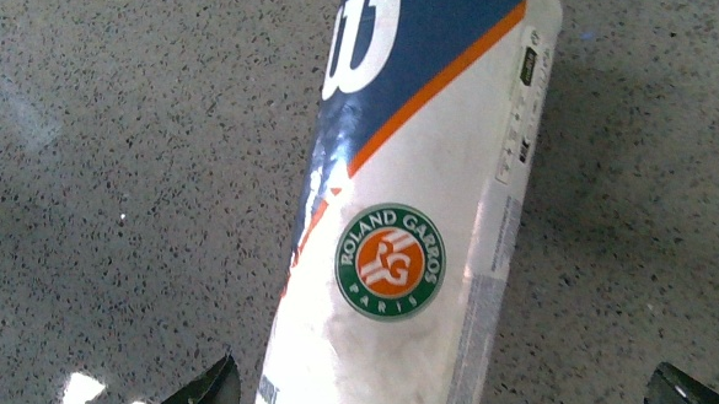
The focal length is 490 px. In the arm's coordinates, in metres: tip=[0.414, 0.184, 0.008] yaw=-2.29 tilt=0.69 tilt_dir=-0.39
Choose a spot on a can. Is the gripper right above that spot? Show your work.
Can: pixel (440, 55)
Where the gripper would land: (453, 361)
Error right in the image ≈ -0.002 m
Error up in the image ≈ 0.081 m
Image right, in the arm's axes = (cos(yaw), sin(yaw)) = (cos(-2.29), sin(-2.29)) = (-0.659, -0.752)
Image up, in the arm's axes = (-sin(yaw), cos(yaw)) = (0.752, -0.659)
Move = error right × image right + error up × image up = -0.002 × (-0.659, -0.752) + 0.081 × (0.752, -0.659) = (0.062, -0.052) m
Target = tip + move = (0.414, 0.184) + (0.062, -0.052) = (0.476, 0.132) m
Length of the move = √(0.062² + (-0.052)²) = 0.081 m
Lined up (within 0.02 m)? 0.081 ≥ 0.02, so no
